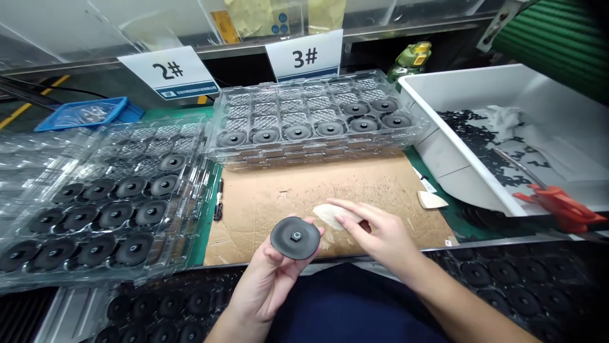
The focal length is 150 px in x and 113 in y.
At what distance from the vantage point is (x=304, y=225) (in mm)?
202

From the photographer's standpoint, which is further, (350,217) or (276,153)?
(276,153)

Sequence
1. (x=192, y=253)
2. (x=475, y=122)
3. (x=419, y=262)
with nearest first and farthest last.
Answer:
1. (x=419, y=262)
2. (x=192, y=253)
3. (x=475, y=122)

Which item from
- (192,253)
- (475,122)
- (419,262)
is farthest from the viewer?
(475,122)

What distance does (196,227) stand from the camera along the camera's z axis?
322 millimetres

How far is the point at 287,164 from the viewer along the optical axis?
1.290ft

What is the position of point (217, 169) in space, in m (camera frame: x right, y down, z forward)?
(-0.235, -0.005, 0.411)

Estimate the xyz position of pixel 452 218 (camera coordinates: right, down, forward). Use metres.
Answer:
(0.321, 0.134, 0.314)

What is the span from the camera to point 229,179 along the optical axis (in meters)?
0.393

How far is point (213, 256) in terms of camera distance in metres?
0.301

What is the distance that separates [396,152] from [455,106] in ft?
1.000

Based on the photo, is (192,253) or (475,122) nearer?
(192,253)

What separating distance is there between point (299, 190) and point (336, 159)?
0.151m

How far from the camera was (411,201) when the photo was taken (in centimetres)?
33.1

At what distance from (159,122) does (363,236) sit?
2.065 ft

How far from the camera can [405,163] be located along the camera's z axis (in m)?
0.385

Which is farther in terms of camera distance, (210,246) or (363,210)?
(210,246)

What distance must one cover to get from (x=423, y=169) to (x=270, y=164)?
39.1 centimetres

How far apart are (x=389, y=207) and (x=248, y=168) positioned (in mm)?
365

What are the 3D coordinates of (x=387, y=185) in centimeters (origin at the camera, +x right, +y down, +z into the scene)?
(20.5, 4.5, 35.3)

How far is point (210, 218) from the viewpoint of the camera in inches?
13.88

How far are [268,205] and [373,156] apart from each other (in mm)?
322

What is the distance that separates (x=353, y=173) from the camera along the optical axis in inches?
14.86
